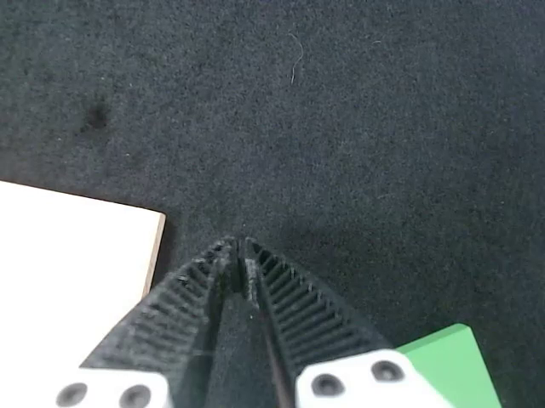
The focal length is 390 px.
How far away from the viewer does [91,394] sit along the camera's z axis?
72 mm

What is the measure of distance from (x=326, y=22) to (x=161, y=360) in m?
0.147

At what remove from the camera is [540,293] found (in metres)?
0.157

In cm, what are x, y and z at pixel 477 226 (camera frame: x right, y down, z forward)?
(8.6, 1.2, 15.9)

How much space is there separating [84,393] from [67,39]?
140 millimetres

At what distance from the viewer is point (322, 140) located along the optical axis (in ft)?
0.523

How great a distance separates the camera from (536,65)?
171 mm

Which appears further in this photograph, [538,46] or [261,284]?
[538,46]

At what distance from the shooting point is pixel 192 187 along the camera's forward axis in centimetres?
15.3

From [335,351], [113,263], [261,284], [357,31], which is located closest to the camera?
[335,351]

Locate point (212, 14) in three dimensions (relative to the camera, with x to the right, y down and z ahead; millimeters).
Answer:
(-23, -78, 164)

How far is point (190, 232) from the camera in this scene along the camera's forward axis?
15.1 cm

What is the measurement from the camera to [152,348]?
0.278ft

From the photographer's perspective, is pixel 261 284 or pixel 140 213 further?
pixel 140 213

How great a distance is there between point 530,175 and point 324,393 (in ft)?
0.461

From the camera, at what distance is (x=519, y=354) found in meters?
0.153

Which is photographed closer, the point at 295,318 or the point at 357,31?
the point at 295,318

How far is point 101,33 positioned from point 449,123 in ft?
0.490

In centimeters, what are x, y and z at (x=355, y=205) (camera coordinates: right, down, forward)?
(3.6, 0.3, 15.7)

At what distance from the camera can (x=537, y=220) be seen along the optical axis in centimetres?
16.1

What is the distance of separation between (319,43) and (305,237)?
83 millimetres

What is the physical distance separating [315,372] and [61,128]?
13.3cm

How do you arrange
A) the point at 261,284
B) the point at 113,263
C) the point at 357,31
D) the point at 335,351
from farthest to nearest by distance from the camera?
the point at 357,31
the point at 113,263
the point at 261,284
the point at 335,351
